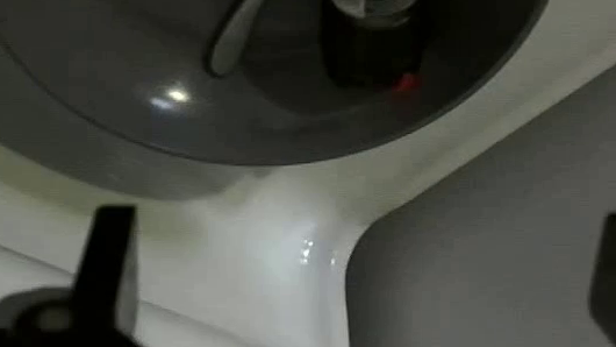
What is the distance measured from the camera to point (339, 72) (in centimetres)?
33.8

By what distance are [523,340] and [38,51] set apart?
0.986ft

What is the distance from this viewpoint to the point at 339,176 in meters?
0.51

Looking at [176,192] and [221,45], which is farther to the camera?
[176,192]

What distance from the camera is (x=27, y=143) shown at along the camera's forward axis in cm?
42.7

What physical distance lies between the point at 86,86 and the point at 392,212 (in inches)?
9.47

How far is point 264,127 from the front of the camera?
14.96 inches

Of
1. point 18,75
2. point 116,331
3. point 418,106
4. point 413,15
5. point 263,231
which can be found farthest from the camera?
point 263,231

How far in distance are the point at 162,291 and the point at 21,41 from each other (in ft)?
0.62

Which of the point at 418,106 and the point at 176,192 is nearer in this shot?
the point at 418,106

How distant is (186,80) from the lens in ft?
1.24

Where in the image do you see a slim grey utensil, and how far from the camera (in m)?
(250, 16), 0.355 m

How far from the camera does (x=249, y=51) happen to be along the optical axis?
1.220ft

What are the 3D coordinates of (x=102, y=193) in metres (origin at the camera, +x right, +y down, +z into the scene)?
(-0.111, 0.011, 0.453)

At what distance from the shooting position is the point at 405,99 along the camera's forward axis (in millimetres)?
350

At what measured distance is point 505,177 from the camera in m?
0.49

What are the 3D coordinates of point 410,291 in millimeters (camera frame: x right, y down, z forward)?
(59, 70, 516)

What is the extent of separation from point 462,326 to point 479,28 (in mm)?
216
